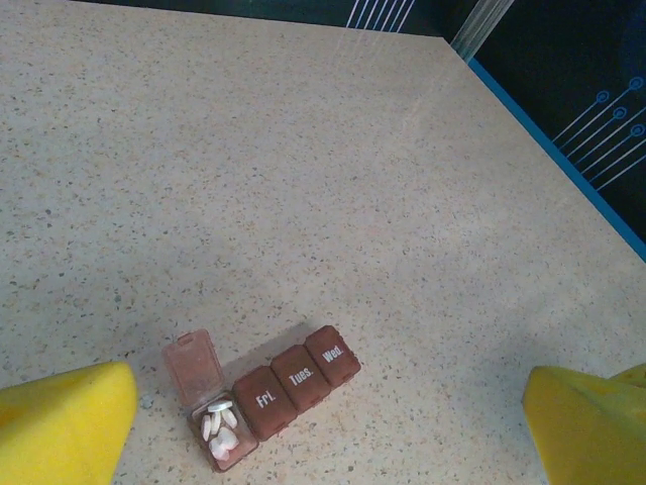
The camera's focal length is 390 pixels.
Find the distance between pixel (x=107, y=441) and pixel (x=419, y=193).
A: 61.7 cm
B: 40.8 cm
B
Let me know the depth of pixel (x=419, y=193).
A: 94.0 cm
B: 197.7 cm
C: 44.7 cm
C
Please identify which of pixel (x=129, y=131) and pixel (x=444, y=263) is nearest the camera.
A: pixel (x=129, y=131)
B: pixel (x=444, y=263)
A
